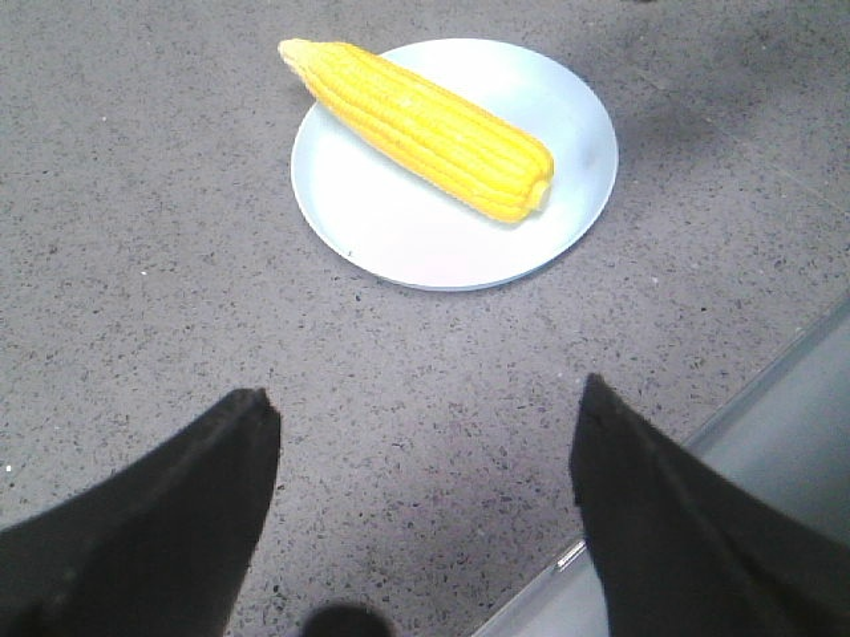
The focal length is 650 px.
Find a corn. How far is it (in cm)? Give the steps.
Location: (444, 138)
Endpoints: (392, 158), (434, 84)
Span in pixels = sqrt((434 - 392)^2 + (158 - 84)^2) = 85 px
True span ≈ 4.5 cm
Depth = focal length * true span / span in pixels = 650 * 4.5 / 85 = 34.4 cm
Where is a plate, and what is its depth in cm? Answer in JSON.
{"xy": [379, 215], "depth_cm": 36.8}
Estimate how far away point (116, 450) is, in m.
0.313
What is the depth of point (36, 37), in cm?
48.3
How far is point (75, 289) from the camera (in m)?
0.362
